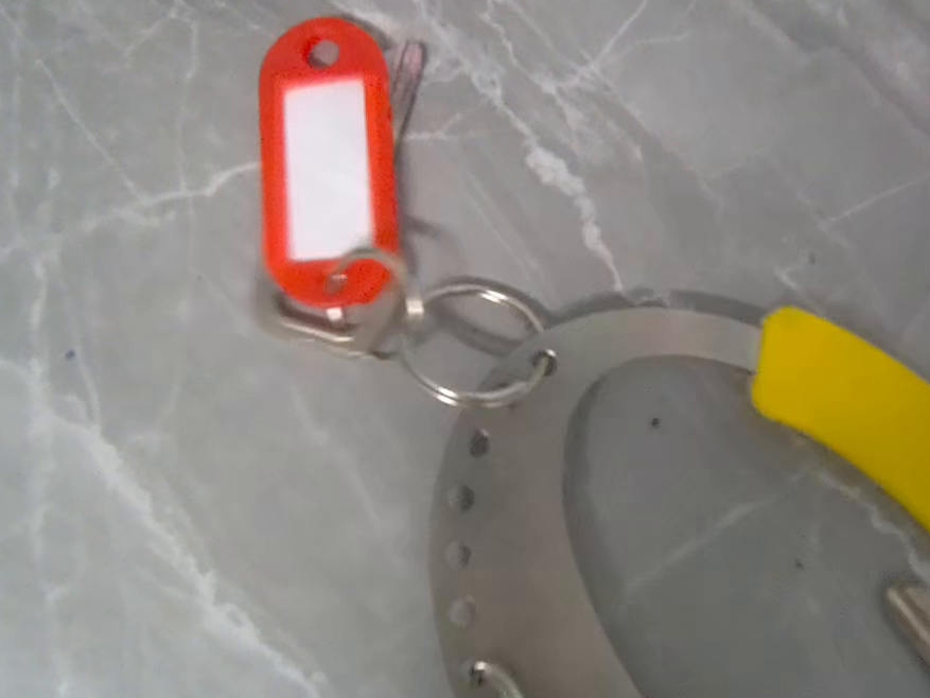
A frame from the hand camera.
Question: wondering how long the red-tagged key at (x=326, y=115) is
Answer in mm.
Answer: 49mm.

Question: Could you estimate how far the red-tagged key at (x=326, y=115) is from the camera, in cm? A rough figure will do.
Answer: 12cm.

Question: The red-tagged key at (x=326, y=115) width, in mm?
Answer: 22mm.

